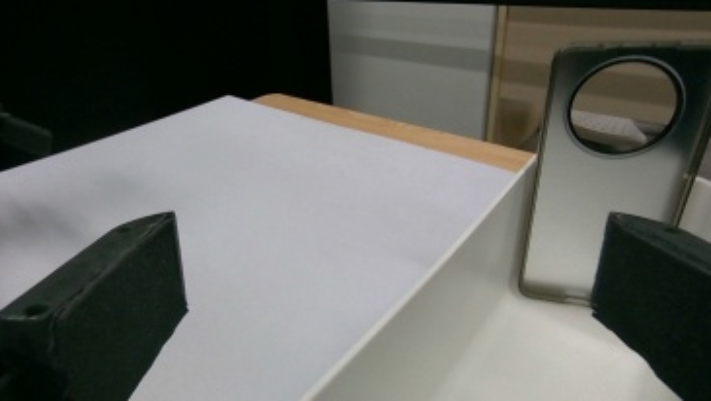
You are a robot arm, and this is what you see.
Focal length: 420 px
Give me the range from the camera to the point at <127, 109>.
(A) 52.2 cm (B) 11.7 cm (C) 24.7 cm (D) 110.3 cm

D

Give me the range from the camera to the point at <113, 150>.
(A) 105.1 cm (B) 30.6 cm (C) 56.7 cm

C

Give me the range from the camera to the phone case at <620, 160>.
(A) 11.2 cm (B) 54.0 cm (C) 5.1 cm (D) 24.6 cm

D

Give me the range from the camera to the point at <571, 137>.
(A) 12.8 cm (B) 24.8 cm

B

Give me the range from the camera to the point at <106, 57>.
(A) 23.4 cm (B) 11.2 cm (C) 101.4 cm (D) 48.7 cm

C

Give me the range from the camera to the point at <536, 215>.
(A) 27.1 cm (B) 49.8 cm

A

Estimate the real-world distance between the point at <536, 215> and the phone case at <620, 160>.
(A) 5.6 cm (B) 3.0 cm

A

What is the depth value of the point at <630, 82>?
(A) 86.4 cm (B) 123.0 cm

B

